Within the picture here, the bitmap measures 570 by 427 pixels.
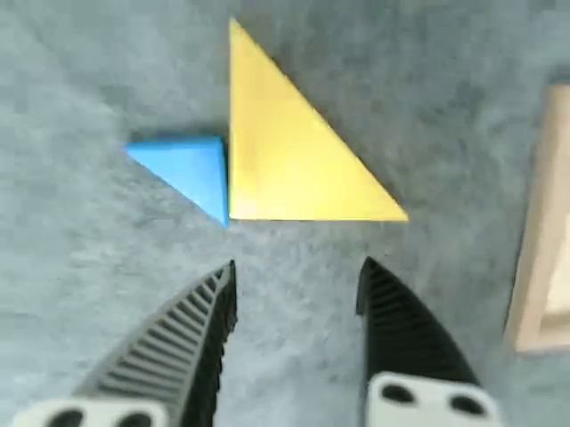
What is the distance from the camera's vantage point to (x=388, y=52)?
0.445 feet

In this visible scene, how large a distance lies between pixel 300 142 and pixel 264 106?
0.018 metres

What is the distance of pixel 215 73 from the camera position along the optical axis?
0.136 meters

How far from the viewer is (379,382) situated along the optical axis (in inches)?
2.99

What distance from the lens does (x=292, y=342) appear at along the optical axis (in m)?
0.185

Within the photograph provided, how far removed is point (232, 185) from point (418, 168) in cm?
7.0

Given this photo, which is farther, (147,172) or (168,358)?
(147,172)

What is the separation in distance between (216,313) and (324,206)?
0.067m

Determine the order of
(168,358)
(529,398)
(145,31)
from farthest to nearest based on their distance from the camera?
(529,398) > (145,31) > (168,358)

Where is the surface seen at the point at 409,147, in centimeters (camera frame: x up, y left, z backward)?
(2.5, -4.7, -14.9)

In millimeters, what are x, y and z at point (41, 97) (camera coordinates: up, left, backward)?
(40, 82, -138)

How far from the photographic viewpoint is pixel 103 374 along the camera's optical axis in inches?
3.23

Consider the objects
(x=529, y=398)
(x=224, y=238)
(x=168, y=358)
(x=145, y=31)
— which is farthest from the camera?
(x=529, y=398)

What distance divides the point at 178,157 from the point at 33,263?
7.9 centimetres

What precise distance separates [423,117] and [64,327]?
0.172 metres

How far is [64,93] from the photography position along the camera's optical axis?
13.8 cm

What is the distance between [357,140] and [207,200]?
0.194 feet

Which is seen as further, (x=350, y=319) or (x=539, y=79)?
(x=350, y=319)

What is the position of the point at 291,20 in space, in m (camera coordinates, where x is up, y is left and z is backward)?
(0.063, -0.003, -0.130)

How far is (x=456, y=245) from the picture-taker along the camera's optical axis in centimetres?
16.7

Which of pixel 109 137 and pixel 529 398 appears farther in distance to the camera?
pixel 529 398

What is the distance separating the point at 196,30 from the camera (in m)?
0.131

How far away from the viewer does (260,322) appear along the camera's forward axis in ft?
0.588
